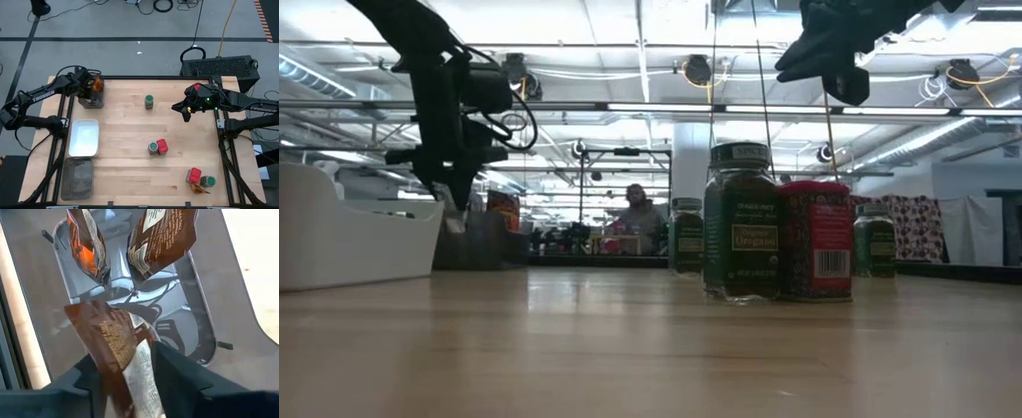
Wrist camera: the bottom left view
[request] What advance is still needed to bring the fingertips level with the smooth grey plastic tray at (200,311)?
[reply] 0.081 m ahead.
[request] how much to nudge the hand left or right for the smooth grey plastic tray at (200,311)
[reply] That's 0.075 m to the right.
